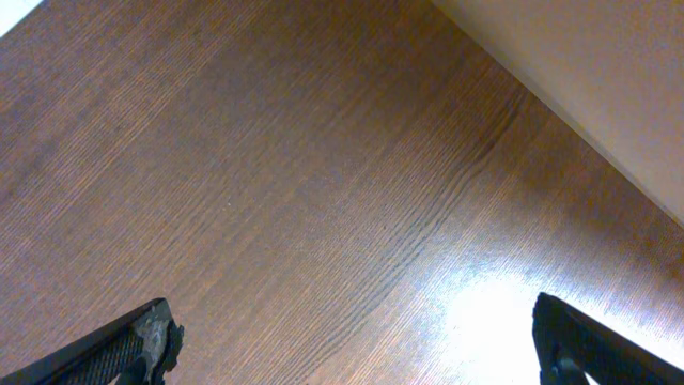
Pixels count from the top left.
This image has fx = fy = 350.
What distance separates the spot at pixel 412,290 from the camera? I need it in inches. 13.2
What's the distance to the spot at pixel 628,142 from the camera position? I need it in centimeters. 34.5
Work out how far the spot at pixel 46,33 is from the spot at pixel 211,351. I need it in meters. 0.328
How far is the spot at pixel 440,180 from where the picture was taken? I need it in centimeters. 35.1
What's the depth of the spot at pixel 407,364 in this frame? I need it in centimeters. 32.7
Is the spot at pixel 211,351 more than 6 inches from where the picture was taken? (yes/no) yes
